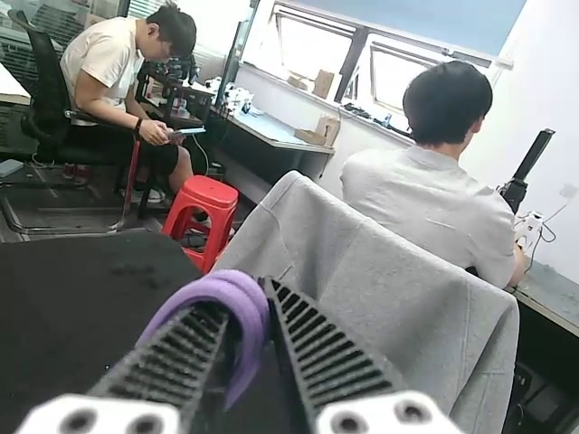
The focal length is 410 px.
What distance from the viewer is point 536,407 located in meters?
1.641

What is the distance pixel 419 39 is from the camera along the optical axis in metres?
2.427

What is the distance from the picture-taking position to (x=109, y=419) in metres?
0.071

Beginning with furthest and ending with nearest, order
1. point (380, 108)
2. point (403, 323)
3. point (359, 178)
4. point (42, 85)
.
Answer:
1. point (380, 108)
2. point (42, 85)
3. point (359, 178)
4. point (403, 323)

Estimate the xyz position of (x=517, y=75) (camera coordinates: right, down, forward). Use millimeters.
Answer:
(1157, -677, 2020)

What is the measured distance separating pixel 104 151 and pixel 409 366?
1850mm

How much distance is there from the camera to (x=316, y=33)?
300.5 cm

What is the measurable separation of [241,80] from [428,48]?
163.7 centimetres

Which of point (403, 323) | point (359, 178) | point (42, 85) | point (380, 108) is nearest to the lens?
point (403, 323)

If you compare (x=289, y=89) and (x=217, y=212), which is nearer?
(x=217, y=212)

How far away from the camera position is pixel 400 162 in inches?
38.49

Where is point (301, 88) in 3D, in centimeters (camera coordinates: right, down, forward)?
(14.0, -94.6, 310.2)

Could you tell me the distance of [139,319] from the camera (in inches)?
24.74

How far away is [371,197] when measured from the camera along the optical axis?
93.9 centimetres

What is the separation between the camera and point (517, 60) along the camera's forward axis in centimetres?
202.2

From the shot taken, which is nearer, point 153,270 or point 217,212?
point 153,270

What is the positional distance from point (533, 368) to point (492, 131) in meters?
1.149

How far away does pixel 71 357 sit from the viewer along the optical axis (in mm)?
527

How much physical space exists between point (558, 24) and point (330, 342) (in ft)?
7.811

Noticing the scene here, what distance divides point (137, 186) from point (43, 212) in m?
0.466

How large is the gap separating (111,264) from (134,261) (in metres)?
0.042

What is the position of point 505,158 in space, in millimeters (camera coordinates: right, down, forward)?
(1111, -271, 2053)
